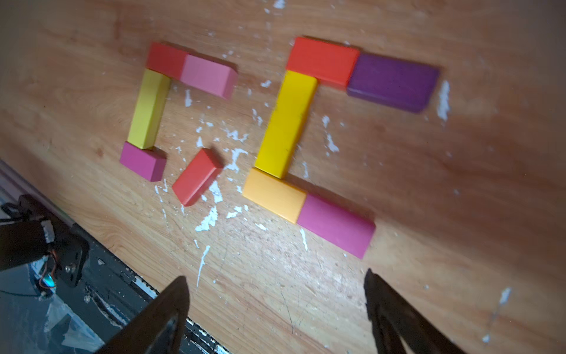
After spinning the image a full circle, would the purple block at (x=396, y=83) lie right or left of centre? right
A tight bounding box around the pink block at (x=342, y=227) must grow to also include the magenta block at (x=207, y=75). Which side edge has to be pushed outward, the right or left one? left
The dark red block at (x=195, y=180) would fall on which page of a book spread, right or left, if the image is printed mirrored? right
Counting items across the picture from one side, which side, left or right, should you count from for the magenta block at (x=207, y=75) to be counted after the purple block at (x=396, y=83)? right
